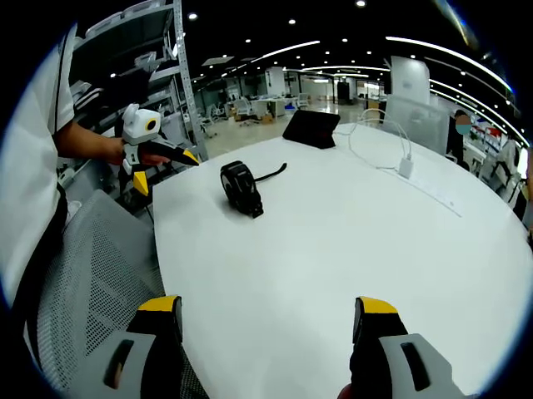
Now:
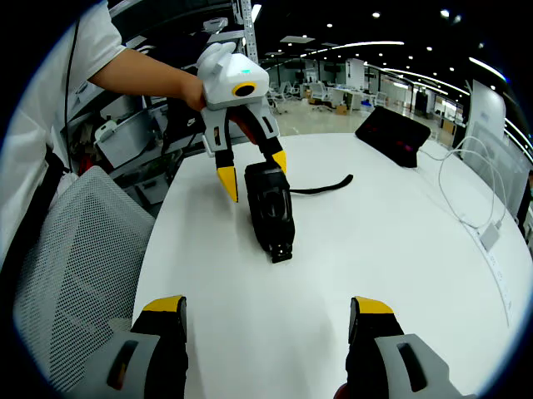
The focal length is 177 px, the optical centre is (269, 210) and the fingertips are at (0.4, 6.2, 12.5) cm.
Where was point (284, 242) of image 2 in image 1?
[256, 204]
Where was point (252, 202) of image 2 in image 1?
[232, 184]
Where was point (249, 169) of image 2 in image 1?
[224, 168]
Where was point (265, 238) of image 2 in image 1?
[244, 206]
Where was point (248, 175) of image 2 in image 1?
[224, 172]
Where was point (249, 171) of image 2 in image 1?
[224, 169]
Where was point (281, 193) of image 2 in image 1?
[248, 174]
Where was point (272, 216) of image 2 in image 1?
[246, 188]
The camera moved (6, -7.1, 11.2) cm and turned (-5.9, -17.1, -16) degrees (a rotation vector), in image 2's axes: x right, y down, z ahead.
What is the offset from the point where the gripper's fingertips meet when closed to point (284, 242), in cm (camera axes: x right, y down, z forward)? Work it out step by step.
In image 1: (256, 204)
Lens distortion: small
Without the rotation = (256, 204) rotated by (5.9, 17.1, 16) degrees = (314, 189)
Disparity in y = 189 - 242 = -53 px
Pixels from centre = 189 - 210 = -21 px
Depth = (focal length * move down - pixels from centre * move ahead) / disparity = (177 * (-7.1) - (-21) * 11.2) / (-53) = (-1256.7 - (-235.2)) / (-53) = -1021.5 / (-53) = 19.3 cm
Right of the camera ≈ 1.8 cm
Down from the camera ≈ 3.6 cm
From the fingertips = (right, down, depth) - fingertips = (1.8, 3.6, 19.3) - (0.4, 6.2, 12.5) = (1.4, -2.6, 6.8) cm
Between the fingers? no
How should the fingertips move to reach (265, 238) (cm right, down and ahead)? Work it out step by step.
In image 1: (244, 206)
Lens distortion: small
Without the rotation = (244, 206) rotated by (5.9, 17.1, 16) degrees = (301, 188)
Disparity in y = 188 - 238 = -50 px
Pixels from centre = 188 - 210 = -22 px
Depth = (focal length * move down - pixels from centre * move ahead) / disparity = (177 * (-7.1) - (-22) * 11.2) / (-50) = (-1256.7 - (-246.4)) / (-50) = -1010.3 / (-50) = 20.2 cm
Right of the camera = (x - centre x) * depth / focal length = (265 - 269) * 20.2 / 177 = -0.5 cm
Down from the camera = (y - centre y) * depth / focal length = (238 - 210) * 20.2 / 177 = 3.2 cm
From the fingertips = (right, down, depth) - fingertips = (-0.5, 3.2, 20.2) - (0.4, 6.2, 12.5) = (-0.9, -3.0, 7.7) cm
Between the fingers? no
